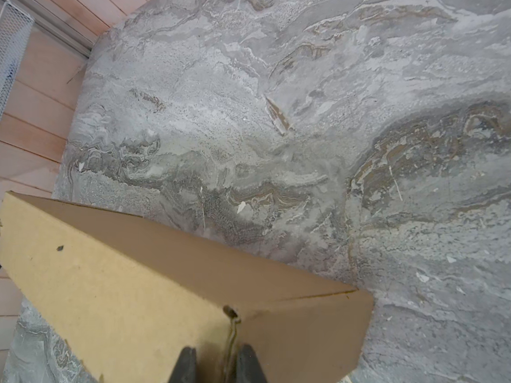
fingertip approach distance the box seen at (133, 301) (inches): 1.1
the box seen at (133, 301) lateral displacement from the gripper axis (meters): left 0.032
